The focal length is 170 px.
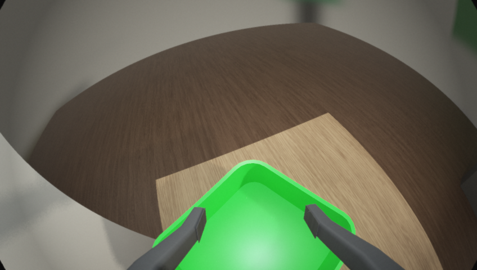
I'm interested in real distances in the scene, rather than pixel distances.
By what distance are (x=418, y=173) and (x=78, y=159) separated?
352.5 cm

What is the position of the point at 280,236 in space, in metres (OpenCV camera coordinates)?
(0.081, 0.192, 0.272)

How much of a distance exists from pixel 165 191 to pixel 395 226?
560mm

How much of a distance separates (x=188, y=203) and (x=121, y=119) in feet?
6.529

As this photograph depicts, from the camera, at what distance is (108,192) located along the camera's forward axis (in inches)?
42.02

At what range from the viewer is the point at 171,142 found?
1371mm

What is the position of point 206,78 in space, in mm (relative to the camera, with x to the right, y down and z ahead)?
(-426, -752, 2093)

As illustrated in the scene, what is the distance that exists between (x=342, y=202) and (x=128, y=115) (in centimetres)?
222.6

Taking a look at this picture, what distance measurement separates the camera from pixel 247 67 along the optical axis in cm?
216.5

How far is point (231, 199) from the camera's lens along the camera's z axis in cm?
33.8

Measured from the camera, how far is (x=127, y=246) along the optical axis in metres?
0.488

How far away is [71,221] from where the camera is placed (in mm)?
278

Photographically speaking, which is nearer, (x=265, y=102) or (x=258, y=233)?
(x=258, y=233)

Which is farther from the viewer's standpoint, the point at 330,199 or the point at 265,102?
the point at 265,102

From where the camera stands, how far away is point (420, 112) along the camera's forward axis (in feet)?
4.005

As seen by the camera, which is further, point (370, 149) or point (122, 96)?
point (122, 96)

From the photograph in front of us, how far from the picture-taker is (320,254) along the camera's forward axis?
231 millimetres
